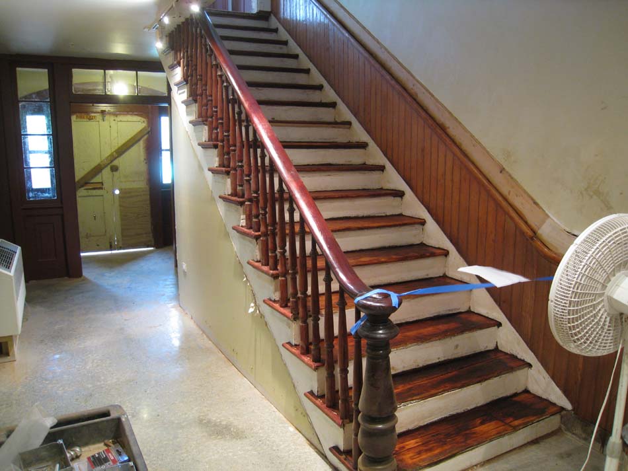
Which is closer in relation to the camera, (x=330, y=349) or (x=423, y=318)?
(x=330, y=349)

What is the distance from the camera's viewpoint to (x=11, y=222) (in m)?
5.69

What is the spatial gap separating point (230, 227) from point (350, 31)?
6.02 feet

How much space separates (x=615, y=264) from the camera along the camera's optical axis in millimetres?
1445

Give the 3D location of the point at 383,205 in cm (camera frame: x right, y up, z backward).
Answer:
(47, 20, -335)

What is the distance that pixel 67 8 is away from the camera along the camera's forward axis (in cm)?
379

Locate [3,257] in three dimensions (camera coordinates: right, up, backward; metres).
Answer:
(-2.50, -0.18, -3.96)

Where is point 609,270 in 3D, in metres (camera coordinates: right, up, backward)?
(0.87, -0.10, -1.44)

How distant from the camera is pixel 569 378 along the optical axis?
237 centimetres

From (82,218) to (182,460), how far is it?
6.25 metres

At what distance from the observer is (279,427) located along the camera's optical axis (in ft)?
8.63

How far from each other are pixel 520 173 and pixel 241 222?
5.17 ft

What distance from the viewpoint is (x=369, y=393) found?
1.73 meters

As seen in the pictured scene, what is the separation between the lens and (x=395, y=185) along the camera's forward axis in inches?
136

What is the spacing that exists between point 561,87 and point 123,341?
11.4 ft

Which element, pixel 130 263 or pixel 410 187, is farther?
pixel 130 263

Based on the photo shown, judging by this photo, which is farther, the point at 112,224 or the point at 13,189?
the point at 112,224

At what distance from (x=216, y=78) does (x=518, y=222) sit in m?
2.02

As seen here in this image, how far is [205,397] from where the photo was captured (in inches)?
117

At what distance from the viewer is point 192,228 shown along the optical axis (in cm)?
417

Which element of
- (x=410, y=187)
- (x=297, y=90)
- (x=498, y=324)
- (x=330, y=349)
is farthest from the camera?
(x=297, y=90)

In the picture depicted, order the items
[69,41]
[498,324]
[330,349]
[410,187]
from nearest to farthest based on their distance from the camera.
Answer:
[330,349] < [498,324] < [410,187] < [69,41]

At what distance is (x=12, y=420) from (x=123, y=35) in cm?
351
